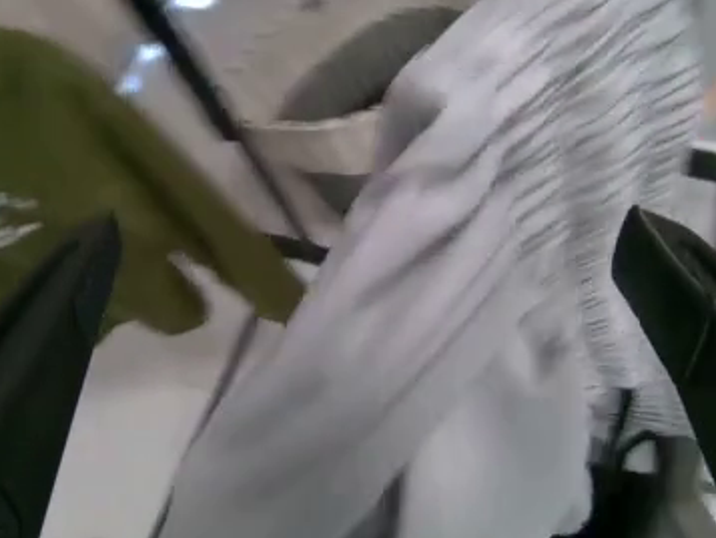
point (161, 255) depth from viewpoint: 68 cm
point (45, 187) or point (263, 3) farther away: Point (263, 3)
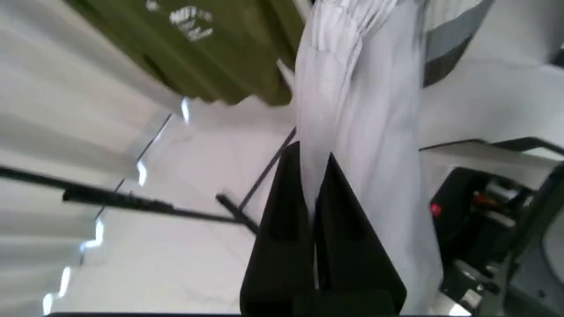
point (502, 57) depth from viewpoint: 103 cm
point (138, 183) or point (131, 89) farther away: Point (138, 183)
